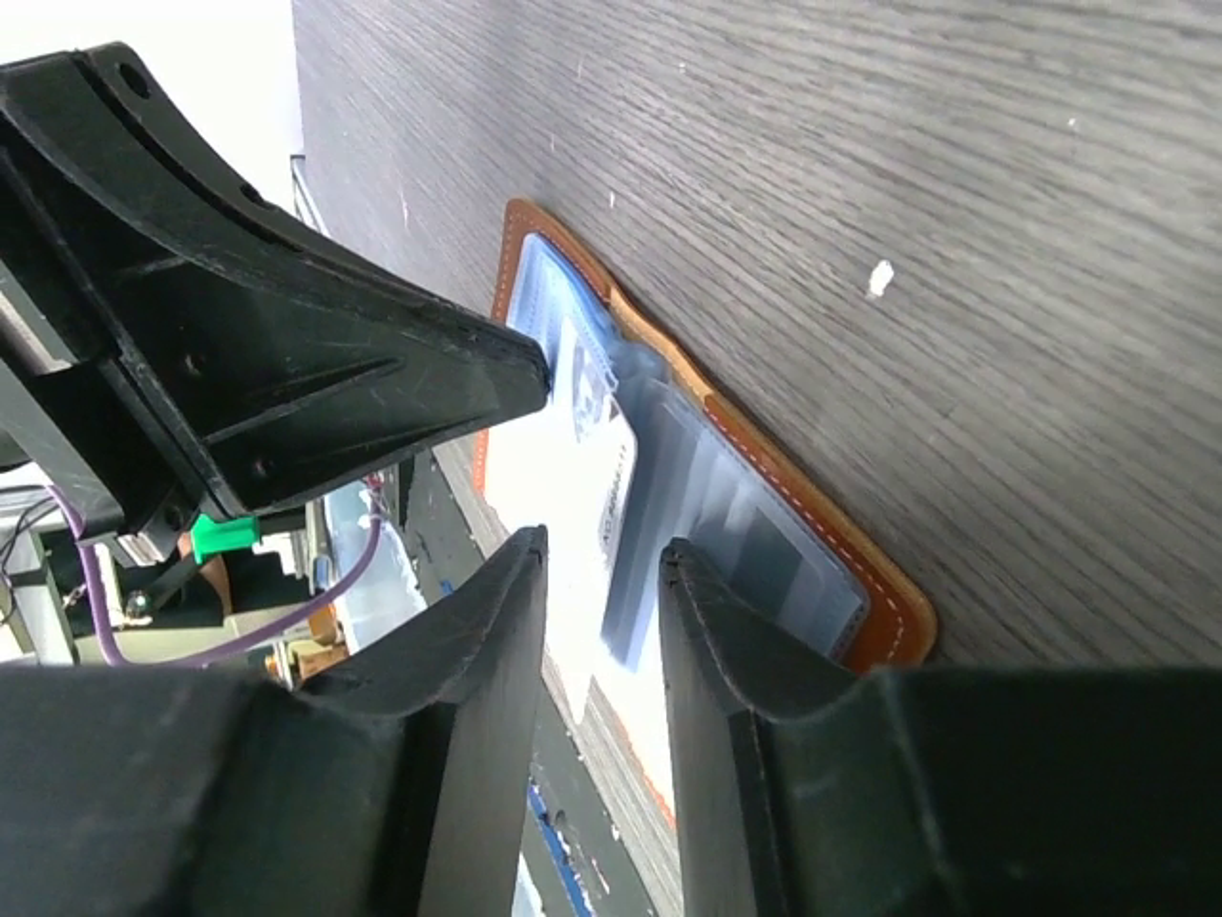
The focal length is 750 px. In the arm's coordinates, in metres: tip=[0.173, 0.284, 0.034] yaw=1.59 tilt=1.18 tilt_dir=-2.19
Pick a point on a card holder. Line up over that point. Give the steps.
Card holder: pixel (715, 482)
Where the gripper would land: (691, 530)
Error right in the picture ~ 0.012 m
Error up in the picture ~ 0.015 m
Picture right, in the arm's axes = (cos(yaw), sin(yaw)) = (cos(1.59), sin(1.59)) = (-0.019, 1.000)
Picture up, in the arm's axes = (-sin(yaw), cos(yaw)) = (-1.000, -0.019)
Move = error right * picture right + error up * picture up = 0.012 * (-0.019, 1.000) + 0.015 * (-1.000, -0.019) = (-0.015, 0.012) m
New position = tip + move = (0.173, 0.284) + (-0.015, 0.012) = (0.158, 0.296) m
Distance to move = sqrt((-0.015)**2 + 0.012**2) = 0.019 m
Lined up to begin with (within 0.02 m)? 0.019 < 0.02, so yes
